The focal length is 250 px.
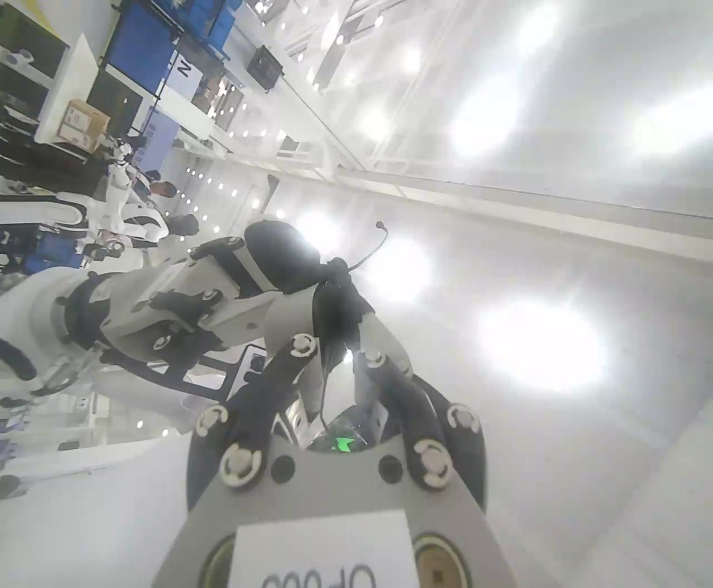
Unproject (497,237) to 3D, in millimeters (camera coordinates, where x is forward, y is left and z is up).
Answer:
(2292, -1427, 503)

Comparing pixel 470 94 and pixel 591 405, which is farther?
pixel 470 94

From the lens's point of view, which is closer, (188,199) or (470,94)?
(470,94)

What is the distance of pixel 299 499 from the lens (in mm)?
63

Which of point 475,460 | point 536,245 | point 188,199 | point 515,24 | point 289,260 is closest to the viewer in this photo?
point 475,460

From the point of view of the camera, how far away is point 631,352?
152.5 cm

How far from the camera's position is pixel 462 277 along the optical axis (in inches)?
93.76

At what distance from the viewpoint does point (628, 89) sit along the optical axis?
1.892 metres

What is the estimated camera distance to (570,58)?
2.330m

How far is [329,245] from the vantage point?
3.879m

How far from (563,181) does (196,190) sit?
7.680m

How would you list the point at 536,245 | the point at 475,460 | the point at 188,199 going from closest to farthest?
the point at 475,460 < the point at 536,245 < the point at 188,199

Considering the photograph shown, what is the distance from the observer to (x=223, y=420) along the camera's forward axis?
79mm

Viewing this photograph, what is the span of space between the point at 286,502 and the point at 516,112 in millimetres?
3429

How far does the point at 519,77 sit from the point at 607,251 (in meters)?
2.022

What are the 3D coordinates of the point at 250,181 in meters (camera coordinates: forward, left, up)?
(6.212, 2.299, 2.771)

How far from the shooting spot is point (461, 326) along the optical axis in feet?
7.266

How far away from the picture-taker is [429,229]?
282.6cm

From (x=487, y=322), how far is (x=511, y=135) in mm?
1870

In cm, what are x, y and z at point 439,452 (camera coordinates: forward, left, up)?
(6.9, -2.7, -4.5)

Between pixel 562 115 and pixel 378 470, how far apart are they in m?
3.273

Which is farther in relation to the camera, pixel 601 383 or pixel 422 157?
pixel 422 157
